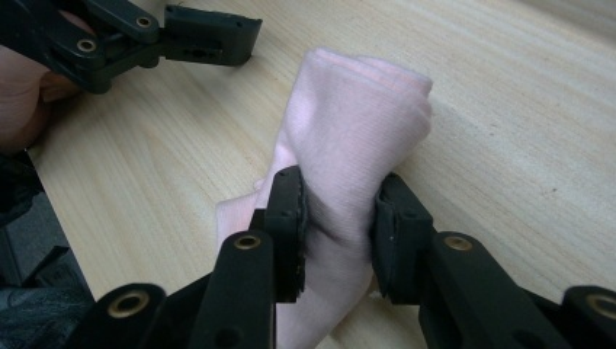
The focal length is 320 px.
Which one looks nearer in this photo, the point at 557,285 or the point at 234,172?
the point at 557,285

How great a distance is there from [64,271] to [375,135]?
260 millimetres

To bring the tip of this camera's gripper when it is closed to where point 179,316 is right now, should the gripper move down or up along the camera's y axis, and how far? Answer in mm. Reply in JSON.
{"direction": "down", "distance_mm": 20}

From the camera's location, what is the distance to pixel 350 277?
0.274 ft

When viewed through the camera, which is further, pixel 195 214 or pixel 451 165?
pixel 195 214

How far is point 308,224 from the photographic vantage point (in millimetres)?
88

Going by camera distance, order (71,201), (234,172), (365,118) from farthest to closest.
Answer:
1. (71,201)
2. (234,172)
3. (365,118)

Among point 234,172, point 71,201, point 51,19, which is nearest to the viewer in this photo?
point 51,19

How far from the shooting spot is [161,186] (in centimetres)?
15.2

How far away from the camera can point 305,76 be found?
0.088 meters

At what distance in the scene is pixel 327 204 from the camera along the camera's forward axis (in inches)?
3.25

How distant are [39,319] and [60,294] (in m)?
0.020

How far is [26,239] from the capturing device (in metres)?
0.994

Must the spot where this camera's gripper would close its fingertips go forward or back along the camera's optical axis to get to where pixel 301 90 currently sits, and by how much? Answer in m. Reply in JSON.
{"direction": "back", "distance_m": 0.022}

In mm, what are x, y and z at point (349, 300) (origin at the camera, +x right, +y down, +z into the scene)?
(11, 34, 86)

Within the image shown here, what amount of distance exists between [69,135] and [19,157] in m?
0.042

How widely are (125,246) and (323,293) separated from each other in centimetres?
11.2

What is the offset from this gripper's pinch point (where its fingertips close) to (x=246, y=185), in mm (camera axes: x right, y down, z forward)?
(-35, -2, 25)

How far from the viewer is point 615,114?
100 millimetres

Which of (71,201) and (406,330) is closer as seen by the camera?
(406,330)

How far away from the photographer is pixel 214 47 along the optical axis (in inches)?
5.29

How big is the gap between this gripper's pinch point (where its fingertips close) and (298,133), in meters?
0.030

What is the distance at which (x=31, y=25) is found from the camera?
0.102 metres

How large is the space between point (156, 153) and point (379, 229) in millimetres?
127

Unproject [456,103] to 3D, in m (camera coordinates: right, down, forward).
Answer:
(0.056, -0.026, 0.117)

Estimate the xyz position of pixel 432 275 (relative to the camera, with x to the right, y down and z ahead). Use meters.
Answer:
(0.025, 0.021, 0.064)
